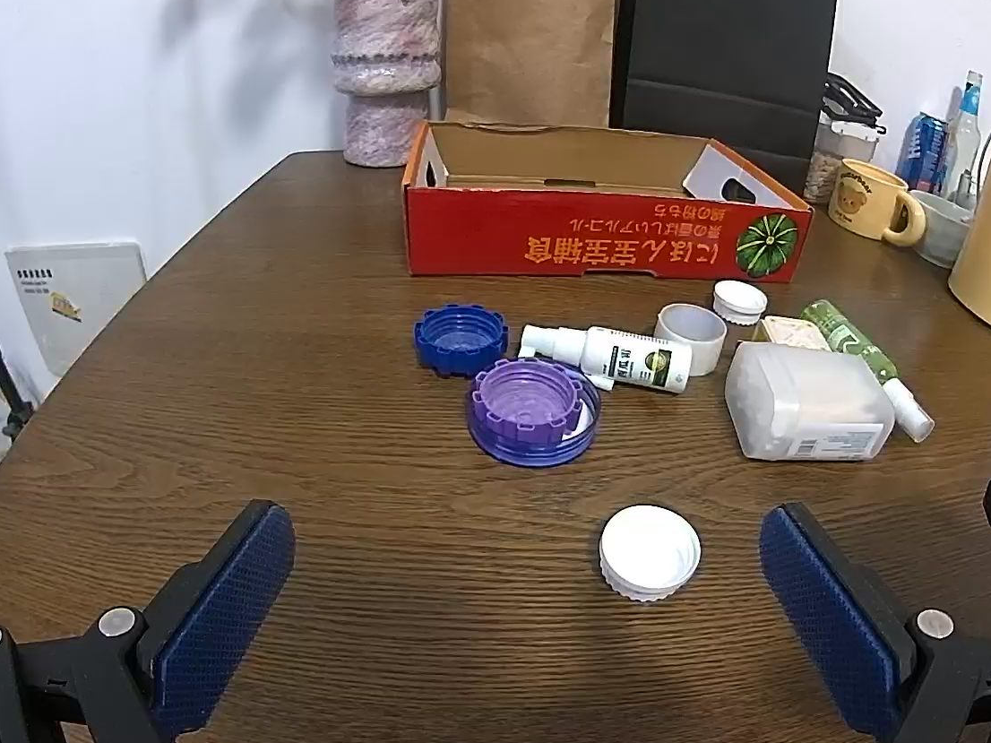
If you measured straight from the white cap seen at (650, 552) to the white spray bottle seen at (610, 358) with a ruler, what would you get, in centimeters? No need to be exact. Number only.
12
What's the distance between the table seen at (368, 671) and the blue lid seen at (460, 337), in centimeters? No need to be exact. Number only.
20
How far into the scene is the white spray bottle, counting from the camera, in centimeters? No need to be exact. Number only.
30
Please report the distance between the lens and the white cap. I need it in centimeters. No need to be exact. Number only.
20
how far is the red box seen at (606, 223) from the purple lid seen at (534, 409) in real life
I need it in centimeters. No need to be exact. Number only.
18
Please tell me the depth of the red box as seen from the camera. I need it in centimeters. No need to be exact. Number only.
39
